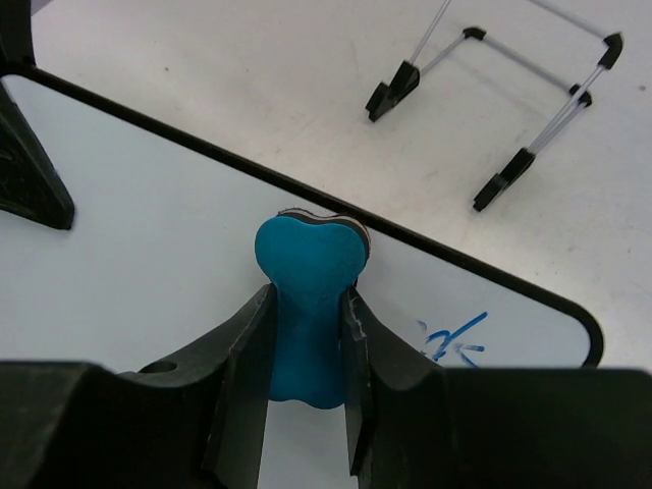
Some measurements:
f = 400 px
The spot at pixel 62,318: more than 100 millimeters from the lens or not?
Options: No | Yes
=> Yes
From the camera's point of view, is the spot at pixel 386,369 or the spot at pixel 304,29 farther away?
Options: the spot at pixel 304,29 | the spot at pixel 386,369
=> the spot at pixel 304,29
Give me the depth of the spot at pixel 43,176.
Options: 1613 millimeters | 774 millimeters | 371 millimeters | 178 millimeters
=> 178 millimeters
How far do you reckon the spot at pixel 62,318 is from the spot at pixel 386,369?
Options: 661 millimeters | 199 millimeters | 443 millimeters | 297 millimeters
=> 199 millimeters
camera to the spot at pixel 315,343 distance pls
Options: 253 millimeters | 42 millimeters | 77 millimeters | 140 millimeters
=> 140 millimeters
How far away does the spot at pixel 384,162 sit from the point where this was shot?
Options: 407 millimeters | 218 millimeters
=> 407 millimeters
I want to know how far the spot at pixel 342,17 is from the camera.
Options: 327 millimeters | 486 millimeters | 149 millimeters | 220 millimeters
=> 486 millimeters
